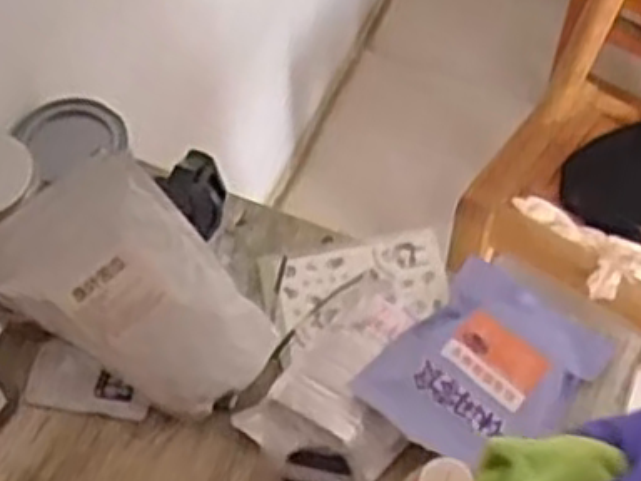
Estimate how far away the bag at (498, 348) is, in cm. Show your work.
Edges: (540, 298), (418, 446)
True span ≈ 16.4 cm
Apparent span = √((540 − 418)² + (446 − 298)²) = 192 px
Focal length ≈ 1060 px
Depth = focal length × true span ÷ apparent span = 1060 × 16.4 ÷ 192 = 90.5 cm
